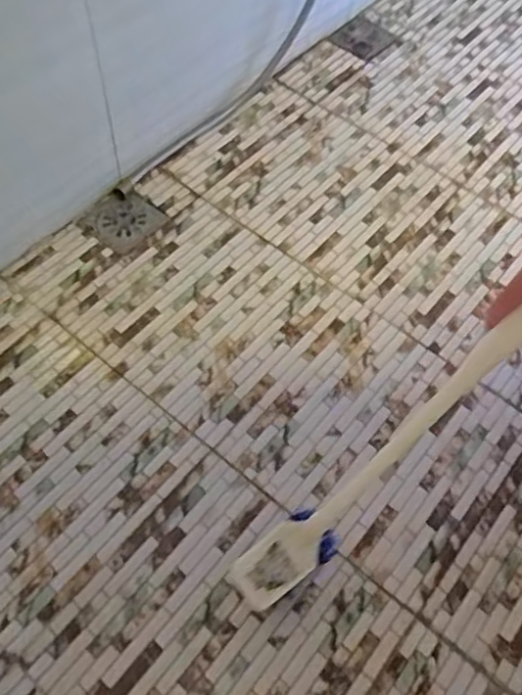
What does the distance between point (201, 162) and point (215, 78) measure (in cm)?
13.8

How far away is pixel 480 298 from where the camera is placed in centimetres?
97.0

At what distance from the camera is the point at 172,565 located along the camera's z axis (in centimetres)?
76.7

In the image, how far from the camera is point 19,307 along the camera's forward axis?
94.0 centimetres

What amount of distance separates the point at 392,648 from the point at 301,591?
11.4cm

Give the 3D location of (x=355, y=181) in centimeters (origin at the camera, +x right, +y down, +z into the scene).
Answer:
(15.7, -27.5, 108.2)

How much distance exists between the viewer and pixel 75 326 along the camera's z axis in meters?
0.93

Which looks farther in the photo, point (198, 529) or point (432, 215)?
point (432, 215)

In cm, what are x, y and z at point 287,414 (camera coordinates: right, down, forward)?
(3.5, 8.7, 86.2)

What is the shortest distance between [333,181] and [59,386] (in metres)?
0.54

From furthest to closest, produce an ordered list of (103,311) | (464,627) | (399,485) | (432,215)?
(432,215)
(103,311)
(399,485)
(464,627)

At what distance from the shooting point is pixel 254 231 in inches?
40.16

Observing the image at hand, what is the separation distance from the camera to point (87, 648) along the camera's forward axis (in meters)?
0.72

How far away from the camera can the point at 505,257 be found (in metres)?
1.02

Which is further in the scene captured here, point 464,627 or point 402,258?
point 402,258

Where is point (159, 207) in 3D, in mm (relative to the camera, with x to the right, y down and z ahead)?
(-161, -223, 1047)

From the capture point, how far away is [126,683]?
27.84 inches

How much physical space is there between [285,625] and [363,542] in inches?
5.10

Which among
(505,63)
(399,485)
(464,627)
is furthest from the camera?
(505,63)

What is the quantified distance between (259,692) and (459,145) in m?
0.90

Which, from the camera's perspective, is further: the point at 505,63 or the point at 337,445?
the point at 505,63

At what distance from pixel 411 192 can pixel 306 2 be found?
1.208 ft

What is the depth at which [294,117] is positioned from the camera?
116.5cm
